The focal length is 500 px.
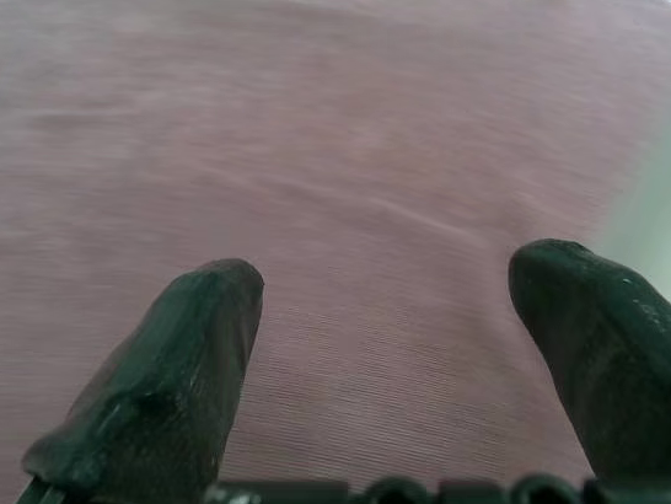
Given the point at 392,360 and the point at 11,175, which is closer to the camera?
the point at 392,360

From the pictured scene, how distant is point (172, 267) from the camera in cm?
17.4

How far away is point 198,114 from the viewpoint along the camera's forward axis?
26.6cm

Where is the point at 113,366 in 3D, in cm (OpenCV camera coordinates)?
(-2.8, 1.5, 6.5)

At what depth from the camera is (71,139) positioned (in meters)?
0.24

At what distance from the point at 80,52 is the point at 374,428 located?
0.32m

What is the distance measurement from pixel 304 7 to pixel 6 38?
23.4 centimetres

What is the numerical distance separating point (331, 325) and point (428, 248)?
55mm

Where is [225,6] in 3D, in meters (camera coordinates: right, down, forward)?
(-0.096, -0.214, 0.430)

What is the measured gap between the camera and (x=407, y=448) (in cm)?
12.8

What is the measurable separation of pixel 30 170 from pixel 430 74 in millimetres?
246

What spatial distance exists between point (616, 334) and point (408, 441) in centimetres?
7.4

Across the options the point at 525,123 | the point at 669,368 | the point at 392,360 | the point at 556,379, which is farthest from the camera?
the point at 525,123

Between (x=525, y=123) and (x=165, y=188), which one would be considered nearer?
(x=165, y=188)

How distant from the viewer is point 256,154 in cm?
23.8

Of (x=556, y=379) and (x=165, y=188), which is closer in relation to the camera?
(x=556, y=379)

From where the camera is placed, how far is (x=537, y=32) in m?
0.43

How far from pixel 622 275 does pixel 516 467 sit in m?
0.07

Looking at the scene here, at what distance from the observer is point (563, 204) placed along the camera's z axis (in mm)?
220

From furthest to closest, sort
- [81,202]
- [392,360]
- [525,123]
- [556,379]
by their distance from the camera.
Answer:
[525,123] → [81,202] → [392,360] → [556,379]

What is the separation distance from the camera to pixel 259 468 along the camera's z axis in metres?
0.12

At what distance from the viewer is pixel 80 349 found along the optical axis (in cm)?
14.6

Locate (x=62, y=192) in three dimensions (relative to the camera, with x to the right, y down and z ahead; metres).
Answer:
(-0.111, -0.024, 0.204)
